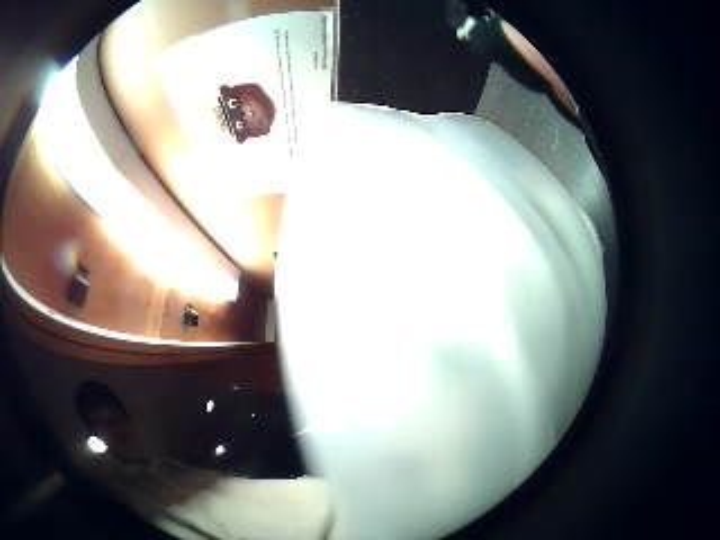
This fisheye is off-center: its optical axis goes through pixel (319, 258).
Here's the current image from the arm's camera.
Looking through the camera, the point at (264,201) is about 37 centimeters away.
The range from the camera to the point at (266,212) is 40 centimeters.
